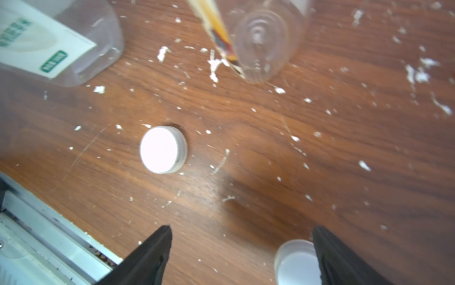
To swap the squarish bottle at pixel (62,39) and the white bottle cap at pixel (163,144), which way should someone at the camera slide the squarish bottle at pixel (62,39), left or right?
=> right
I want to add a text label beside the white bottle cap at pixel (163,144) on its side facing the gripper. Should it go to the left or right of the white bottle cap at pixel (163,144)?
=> right
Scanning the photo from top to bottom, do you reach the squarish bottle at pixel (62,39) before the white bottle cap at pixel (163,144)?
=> yes
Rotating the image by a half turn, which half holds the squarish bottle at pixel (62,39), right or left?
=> right
